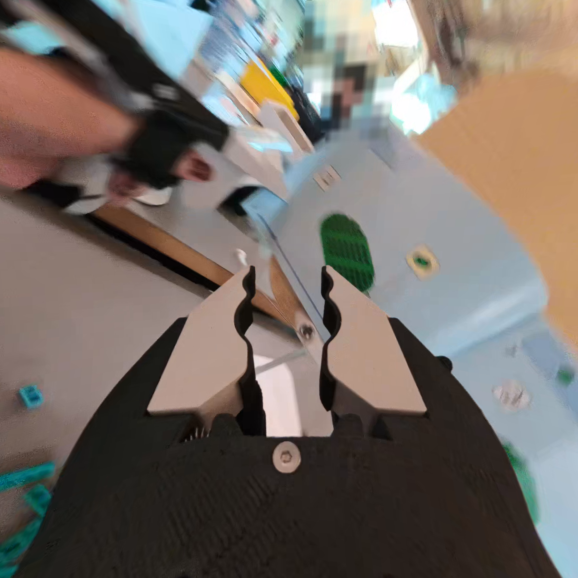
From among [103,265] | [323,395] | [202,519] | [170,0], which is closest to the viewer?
[202,519]

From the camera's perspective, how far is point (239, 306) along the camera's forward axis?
0.100m

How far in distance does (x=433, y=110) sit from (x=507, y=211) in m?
6.602

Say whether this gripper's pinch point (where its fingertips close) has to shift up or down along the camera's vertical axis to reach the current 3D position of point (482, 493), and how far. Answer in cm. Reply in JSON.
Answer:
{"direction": "down", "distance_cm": 5.4}

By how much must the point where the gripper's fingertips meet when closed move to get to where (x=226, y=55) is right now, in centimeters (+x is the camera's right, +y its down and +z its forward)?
(-18.1, -66.6, 55.2)

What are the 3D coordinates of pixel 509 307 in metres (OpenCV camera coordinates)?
(0.138, 0.011, 0.152)

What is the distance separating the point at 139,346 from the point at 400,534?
266mm

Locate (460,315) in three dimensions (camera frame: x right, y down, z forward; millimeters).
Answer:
(112, 17, 159)

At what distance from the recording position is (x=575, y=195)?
0.150m

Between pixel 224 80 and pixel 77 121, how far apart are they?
40.11 inches

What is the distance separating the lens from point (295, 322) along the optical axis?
0.616ft

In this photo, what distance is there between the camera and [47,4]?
0.324 feet

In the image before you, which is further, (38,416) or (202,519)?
(38,416)

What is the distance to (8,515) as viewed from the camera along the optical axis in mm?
144

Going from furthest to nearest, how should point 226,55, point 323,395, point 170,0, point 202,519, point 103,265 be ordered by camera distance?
point 170,0, point 226,55, point 103,265, point 323,395, point 202,519

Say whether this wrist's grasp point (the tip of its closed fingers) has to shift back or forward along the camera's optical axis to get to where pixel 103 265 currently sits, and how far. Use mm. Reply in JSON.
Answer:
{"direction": "forward", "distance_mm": 107}

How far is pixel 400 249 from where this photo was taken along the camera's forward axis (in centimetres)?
16.9

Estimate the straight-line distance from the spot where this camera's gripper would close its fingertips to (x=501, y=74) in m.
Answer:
0.184

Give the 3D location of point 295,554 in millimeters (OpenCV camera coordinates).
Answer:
(1, 42, 38)

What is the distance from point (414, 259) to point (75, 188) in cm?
22.1

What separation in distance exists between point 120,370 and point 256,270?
0.219 m

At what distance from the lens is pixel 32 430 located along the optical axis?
0.547 feet

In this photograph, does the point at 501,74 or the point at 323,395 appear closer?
the point at 323,395

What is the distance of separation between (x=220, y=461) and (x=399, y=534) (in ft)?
0.111

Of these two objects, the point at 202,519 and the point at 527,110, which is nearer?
the point at 202,519

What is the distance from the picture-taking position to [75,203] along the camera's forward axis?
15.6cm

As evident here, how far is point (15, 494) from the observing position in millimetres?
149
